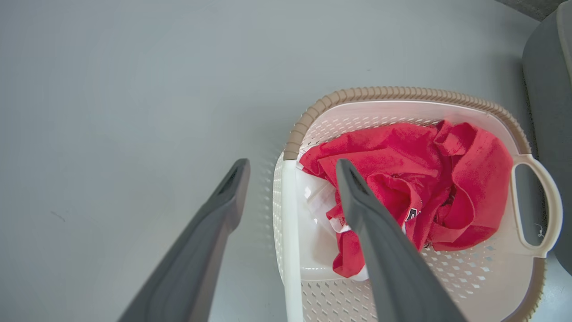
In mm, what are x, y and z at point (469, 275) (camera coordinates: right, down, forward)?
(208, 138, 236)

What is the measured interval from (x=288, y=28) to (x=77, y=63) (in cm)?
27.0

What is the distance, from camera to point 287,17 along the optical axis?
1.063 ft

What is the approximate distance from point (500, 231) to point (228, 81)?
14.43 inches

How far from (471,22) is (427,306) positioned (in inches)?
25.44

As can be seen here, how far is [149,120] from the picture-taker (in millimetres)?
256

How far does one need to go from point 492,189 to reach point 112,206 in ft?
1.33

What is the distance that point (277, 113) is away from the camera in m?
0.30

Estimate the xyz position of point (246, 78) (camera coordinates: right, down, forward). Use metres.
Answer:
(-0.052, -0.102, 0.296)

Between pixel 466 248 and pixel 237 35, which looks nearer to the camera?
pixel 466 248

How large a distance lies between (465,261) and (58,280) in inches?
17.77

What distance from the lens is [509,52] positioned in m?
0.49

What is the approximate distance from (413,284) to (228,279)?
0.26 m

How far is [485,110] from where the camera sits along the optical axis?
0.22 m

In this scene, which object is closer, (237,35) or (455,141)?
(455,141)

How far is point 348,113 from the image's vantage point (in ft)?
0.67

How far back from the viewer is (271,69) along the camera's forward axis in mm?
308

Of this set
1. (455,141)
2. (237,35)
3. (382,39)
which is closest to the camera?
(455,141)

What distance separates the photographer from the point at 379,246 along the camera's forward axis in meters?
0.07

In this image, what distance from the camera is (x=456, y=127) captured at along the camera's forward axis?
0.22m

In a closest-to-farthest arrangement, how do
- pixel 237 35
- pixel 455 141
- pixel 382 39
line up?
pixel 455 141, pixel 237 35, pixel 382 39

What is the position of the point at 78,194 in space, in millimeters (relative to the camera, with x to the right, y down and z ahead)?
(-224, 44, 228)

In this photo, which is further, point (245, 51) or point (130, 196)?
point (245, 51)
